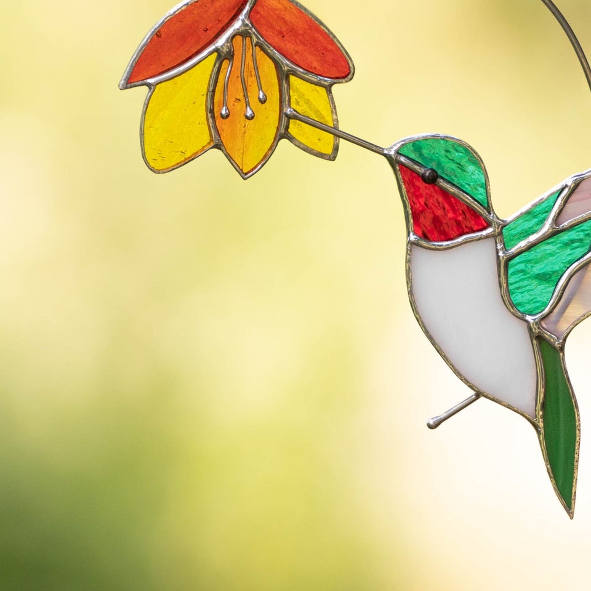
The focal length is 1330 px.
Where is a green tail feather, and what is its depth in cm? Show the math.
Location: (559, 423)
Edge pixels: (546, 340), (569, 516)
Size in the image = sqrt((569 - 546)**2 + (516 - 340)**2) = 177 px
Real size ~ 4.3 cm
Distance from the camera = focal length * real size / size in the image = 1330 * 4.3 / 177 = 32.3 cm
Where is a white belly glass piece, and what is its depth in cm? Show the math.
Location: (474, 321)
Edge pixels: (421, 246), (531, 417)
Size in the image = sqrt((531 - 421)**2 + (417 - 246)**2) = 203 px
Real size ~ 4.9 cm
Distance from the camera = focal length * real size / size in the image = 1330 * 4.9 / 203 = 32.1 cm
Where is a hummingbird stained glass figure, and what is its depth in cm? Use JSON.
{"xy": [447, 200], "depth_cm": 31.6}
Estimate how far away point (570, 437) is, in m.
0.322
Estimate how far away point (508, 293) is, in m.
0.318
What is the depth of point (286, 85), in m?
0.321
